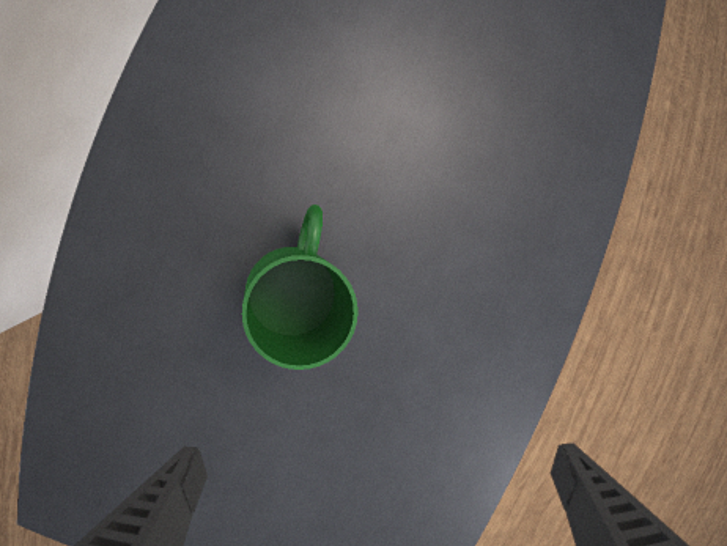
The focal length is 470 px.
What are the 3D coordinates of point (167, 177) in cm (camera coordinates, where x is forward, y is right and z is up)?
(37.3, -16.6, 8.2)

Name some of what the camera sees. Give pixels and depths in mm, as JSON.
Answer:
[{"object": "mug", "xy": [299, 302], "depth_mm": 407}]

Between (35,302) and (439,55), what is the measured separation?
1055mm

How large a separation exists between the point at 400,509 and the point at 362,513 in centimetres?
4.1

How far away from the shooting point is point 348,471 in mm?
441

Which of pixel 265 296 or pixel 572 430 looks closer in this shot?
pixel 265 296

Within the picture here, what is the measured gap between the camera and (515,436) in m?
0.480

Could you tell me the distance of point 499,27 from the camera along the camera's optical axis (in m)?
0.420

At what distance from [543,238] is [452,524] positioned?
0.333 meters

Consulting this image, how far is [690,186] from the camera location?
1.570 metres

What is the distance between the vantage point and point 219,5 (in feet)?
1.188

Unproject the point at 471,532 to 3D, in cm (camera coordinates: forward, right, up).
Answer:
(48.6, 12.6, -30.3)

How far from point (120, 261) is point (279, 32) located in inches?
9.60

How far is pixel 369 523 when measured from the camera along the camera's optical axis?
45.4 cm

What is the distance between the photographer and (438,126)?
1.375 ft

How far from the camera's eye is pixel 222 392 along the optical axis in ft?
1.329
